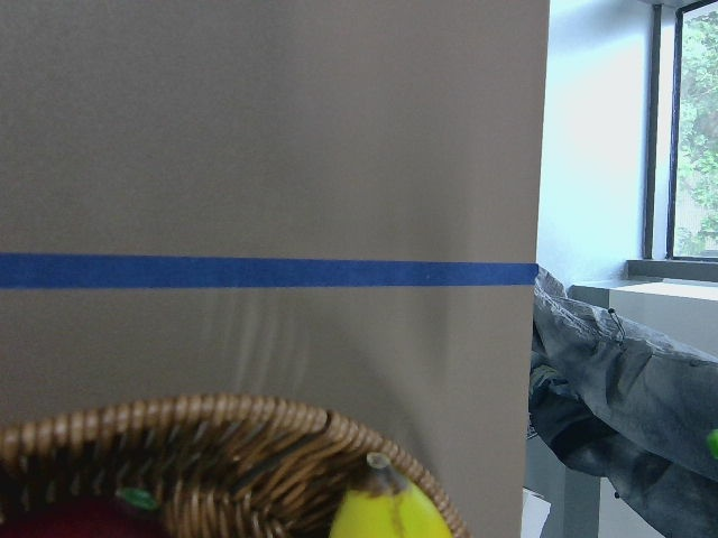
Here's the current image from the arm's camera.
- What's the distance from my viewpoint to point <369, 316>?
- 199 mm
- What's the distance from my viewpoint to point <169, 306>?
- 164 mm
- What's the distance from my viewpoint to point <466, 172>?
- 217 mm
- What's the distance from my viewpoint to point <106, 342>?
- 156 mm
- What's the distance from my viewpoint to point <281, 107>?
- 178 mm
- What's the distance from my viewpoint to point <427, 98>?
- 206 mm
